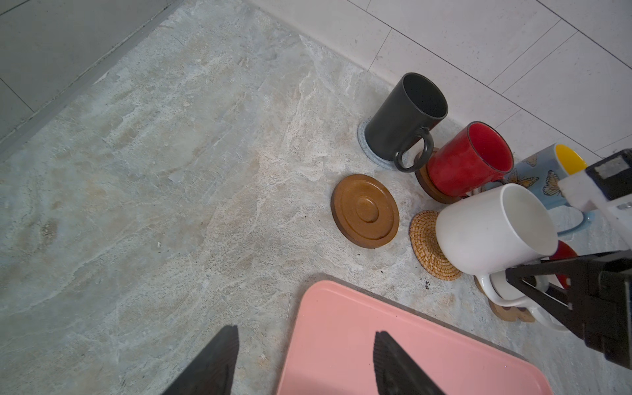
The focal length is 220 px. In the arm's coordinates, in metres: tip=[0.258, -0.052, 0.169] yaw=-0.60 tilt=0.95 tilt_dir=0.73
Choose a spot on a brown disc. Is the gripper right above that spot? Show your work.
Brown disc: pixel (365, 211)
Where the gripper would land: (254, 329)
Error right in the image ≈ 0.150 m
Error up in the image ≈ 0.145 m
Image right, in the arm's axes = (cos(yaw), sin(yaw)) = (cos(-0.60), sin(-0.60)) = (0.825, -0.565)
Image up, in the arm's axes = (-sin(yaw), cos(yaw)) = (0.565, 0.825)
Move = error right × image right + error up × image up = 0.150 × (0.825, -0.565) + 0.145 × (0.565, 0.825) = (0.206, 0.035) m
New position = tip + move = (0.258, -0.052) + (0.206, 0.035) = (0.464, -0.017) m
Length of the move = √(0.206² + 0.035²) = 0.209 m
Lined up (within 0.02 m)? 0.209 ≥ 0.02, so no
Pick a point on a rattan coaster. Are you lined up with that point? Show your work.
Rattan coaster: pixel (429, 254)
Where the gripper would land: (254, 329)
Error right in the image ≈ 0.258 m
Error up in the image ≈ 0.093 m
Image right, in the arm's axes = (cos(yaw), sin(yaw)) = (cos(-0.60), sin(-0.60)) = (0.825, -0.565)
Image up, in the arm's axes = (-sin(yaw), cos(yaw)) = (0.565, 0.825)
Move = error right × image right + error up × image up = 0.258 × (0.825, -0.565) + 0.093 × (0.565, 0.825) = (0.265, -0.069) m
New position = tip + move = (0.258, -0.052) + (0.265, -0.069) = (0.523, -0.121) m
Length of the move = √(0.265² + (-0.069)²) = 0.274 m
Lined up (within 0.02 m)? 0.274 ≥ 0.02, so no
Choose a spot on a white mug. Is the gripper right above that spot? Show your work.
White mug: pixel (497, 228)
Where the gripper would land: (254, 329)
Error right in the image ≈ 0.245 m
Error up in the image ≈ 0.093 m
Image right, in the arm's axes = (cos(yaw), sin(yaw)) = (cos(-0.60), sin(-0.60)) = (0.825, -0.565)
Image up, in the arm's axes = (-sin(yaw), cos(yaw)) = (0.565, 0.825)
Move = error right × image right + error up × image up = 0.245 × (0.825, -0.565) + 0.093 × (0.565, 0.825) = (0.255, -0.062) m
New position = tip + move = (0.258, -0.052) + (0.255, -0.062) = (0.513, -0.114) m
Length of the move = √(0.255² + (-0.062)²) = 0.262 m
Lined up (within 0.02 m)? 0.262 ≥ 0.02, so no
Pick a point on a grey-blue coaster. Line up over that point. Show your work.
Grey-blue coaster: pixel (385, 163)
Where the gripper would land: (254, 329)
Error right in the image ≈ 0.203 m
Error up in the image ≈ 0.238 m
Image right, in the arm's axes = (cos(yaw), sin(yaw)) = (cos(-0.60), sin(-0.60)) = (0.825, -0.565)
Image up, in the arm's axes = (-sin(yaw), cos(yaw)) = (0.565, 0.825)
Move = error right × image right + error up × image up = 0.203 × (0.825, -0.565) + 0.238 × (0.565, 0.825) = (0.302, 0.082) m
New position = tip + move = (0.258, -0.052) + (0.302, 0.082) = (0.560, 0.030) m
Length of the move = √(0.302² + 0.082²) = 0.313 m
Lined up before the move (within 0.02 m)? 0.313 ≥ 0.02, so no
